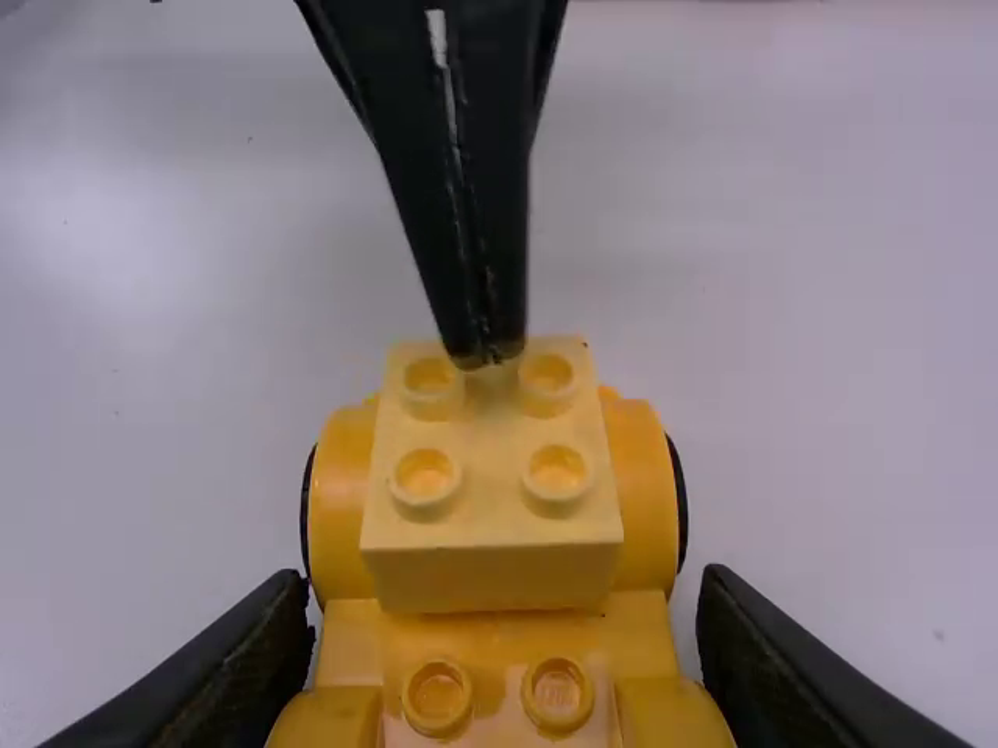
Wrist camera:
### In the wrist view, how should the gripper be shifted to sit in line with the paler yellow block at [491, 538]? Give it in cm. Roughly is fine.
You'd go 0 cm to the left and 2 cm up.

